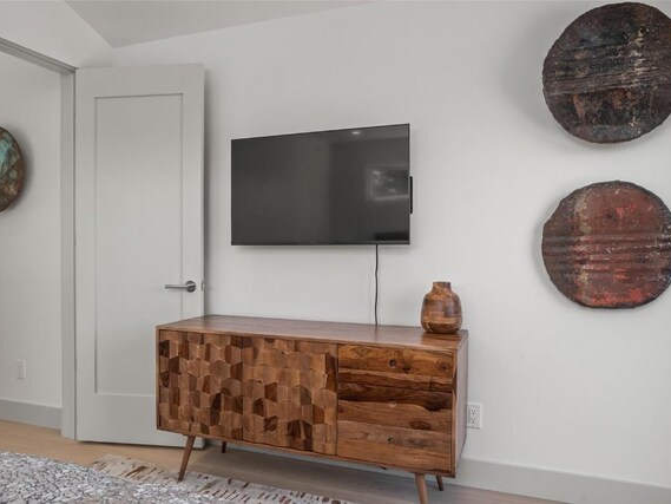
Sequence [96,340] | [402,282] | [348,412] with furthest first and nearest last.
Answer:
[96,340]
[402,282]
[348,412]

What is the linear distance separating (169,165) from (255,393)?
4.56 feet

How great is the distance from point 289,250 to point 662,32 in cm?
193

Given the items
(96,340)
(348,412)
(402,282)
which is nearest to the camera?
(348,412)

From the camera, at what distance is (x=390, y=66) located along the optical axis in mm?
2333

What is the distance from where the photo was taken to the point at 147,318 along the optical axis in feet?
8.83

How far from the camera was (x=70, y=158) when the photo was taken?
279cm

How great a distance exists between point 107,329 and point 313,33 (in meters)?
2.04

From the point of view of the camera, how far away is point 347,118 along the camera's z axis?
2.42 m

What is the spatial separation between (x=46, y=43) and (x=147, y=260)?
1316 mm

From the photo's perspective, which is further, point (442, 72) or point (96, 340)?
point (96, 340)

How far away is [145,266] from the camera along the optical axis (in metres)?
2.69

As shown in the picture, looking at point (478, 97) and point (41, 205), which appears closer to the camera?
point (478, 97)

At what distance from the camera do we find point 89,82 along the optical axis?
2731mm

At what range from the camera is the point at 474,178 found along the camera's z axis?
86.3 inches

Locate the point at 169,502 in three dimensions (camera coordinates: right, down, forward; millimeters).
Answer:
(-287, 433, 809)

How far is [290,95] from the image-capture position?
2537 millimetres

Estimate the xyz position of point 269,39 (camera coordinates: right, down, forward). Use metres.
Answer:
(-0.37, -1.18, 2.58)

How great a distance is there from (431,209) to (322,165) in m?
0.58

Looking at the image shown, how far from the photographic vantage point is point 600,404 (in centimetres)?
199

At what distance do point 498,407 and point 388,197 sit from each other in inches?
43.8

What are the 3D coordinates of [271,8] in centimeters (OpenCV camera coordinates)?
(-34, -131, 250)
